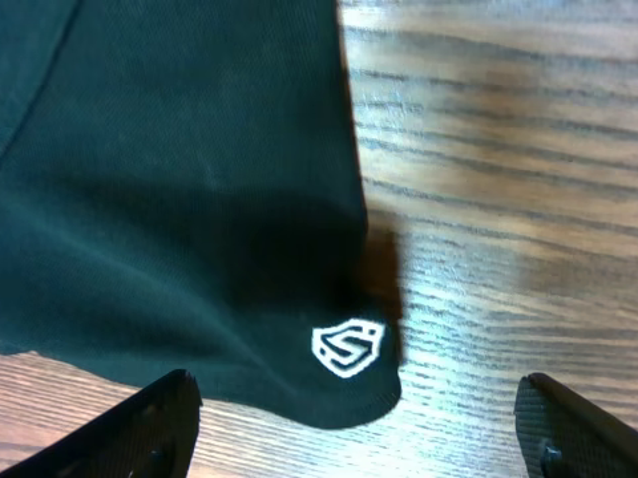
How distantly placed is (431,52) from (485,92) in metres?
0.016

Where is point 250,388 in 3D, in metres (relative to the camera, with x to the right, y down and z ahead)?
(-0.023, 0.051, 0.150)

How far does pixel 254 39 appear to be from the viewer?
0.105 m

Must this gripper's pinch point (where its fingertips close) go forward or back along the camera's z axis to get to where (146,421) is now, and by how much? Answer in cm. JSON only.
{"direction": "back", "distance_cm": 1.9}

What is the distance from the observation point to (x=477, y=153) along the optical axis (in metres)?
0.103

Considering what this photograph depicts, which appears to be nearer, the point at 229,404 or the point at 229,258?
the point at 229,258

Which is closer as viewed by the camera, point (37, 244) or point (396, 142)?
point (396, 142)

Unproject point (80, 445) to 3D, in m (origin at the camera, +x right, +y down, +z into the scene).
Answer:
(-0.034, 0.030, 0.064)

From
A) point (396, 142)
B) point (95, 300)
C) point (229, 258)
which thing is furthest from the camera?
point (95, 300)

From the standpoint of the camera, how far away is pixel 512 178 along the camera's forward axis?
0.102 metres

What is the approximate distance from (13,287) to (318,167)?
12.1 centimetres

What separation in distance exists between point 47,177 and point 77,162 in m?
0.012

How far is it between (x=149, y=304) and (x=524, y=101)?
0.126m

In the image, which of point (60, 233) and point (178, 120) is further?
point (60, 233)

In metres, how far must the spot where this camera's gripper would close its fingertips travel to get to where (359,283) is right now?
0.038

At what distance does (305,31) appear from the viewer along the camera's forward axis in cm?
10.2

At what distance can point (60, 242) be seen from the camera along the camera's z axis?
0.145 metres

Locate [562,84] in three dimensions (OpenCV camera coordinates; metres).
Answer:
(0.055, -0.035, 0.092)

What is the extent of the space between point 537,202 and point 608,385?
6.0cm

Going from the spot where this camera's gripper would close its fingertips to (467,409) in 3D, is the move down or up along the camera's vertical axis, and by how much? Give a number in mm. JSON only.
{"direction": "down", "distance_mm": 19}

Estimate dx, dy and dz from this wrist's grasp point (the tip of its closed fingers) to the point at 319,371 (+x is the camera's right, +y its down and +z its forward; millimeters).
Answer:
(-8, 6, 39)

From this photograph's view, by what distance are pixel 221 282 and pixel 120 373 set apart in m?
0.066

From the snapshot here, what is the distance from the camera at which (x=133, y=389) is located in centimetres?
17.0

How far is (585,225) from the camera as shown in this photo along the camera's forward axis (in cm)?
10.2

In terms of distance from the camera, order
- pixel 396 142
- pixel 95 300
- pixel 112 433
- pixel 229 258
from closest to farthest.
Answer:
pixel 112 433 < pixel 396 142 < pixel 229 258 < pixel 95 300

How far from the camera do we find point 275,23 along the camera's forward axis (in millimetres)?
103

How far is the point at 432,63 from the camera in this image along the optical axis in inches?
3.86
